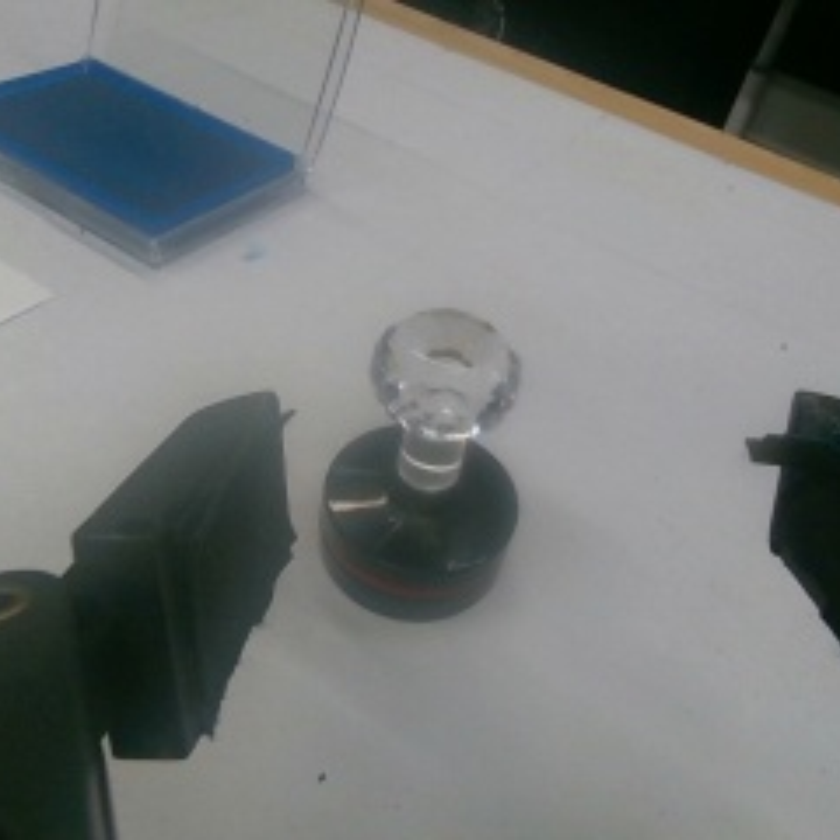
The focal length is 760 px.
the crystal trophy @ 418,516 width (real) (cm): 4.7
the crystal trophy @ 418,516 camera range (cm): 19.5
